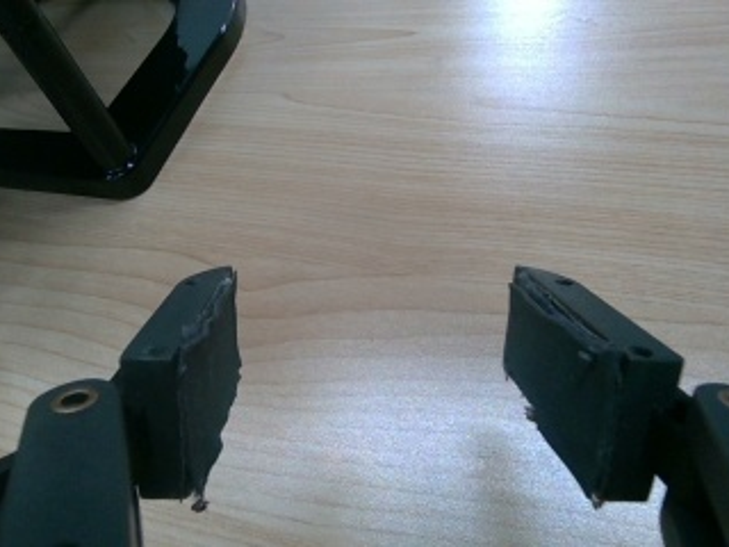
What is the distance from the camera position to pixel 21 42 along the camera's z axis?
6.52 inches

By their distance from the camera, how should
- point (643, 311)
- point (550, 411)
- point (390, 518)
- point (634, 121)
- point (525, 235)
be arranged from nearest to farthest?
point (550, 411)
point (390, 518)
point (643, 311)
point (525, 235)
point (634, 121)

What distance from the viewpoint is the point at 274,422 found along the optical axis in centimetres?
15.6

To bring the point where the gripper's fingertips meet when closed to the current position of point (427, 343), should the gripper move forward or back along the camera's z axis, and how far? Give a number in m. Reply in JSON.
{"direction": "forward", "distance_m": 0.053}

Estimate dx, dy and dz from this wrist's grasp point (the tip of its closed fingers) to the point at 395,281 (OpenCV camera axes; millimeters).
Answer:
(10, -4, 67)

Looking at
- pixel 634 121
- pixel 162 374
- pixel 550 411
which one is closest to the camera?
pixel 162 374

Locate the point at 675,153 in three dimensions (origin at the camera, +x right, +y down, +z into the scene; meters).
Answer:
(0.119, -0.046, 0.198)

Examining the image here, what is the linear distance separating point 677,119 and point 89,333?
247mm

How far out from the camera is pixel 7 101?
276 mm

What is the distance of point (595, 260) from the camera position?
17.6 centimetres

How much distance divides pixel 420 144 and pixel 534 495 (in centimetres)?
14.2

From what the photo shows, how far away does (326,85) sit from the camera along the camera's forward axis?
0.246 meters

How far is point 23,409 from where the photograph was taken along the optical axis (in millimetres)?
166

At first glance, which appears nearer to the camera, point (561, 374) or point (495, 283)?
point (561, 374)

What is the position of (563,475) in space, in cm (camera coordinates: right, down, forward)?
(5.5, 5.6, 14.0)

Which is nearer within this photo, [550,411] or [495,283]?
[550,411]

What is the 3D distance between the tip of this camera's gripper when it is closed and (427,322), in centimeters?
6.1

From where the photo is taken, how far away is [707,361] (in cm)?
15.3

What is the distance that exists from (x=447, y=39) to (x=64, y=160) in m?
0.197

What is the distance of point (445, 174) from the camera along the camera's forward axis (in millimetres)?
205

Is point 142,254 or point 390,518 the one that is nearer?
point 390,518

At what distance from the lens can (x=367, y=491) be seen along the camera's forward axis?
5.60 inches

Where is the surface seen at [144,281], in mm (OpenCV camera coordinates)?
(-88, 3, 191)

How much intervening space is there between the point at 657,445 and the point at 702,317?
111 mm

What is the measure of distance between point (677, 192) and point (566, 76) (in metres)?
0.076

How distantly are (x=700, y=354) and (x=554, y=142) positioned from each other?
9.7 centimetres

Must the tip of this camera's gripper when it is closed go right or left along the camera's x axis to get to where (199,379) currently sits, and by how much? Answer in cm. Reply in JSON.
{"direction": "left", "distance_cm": 2.6}
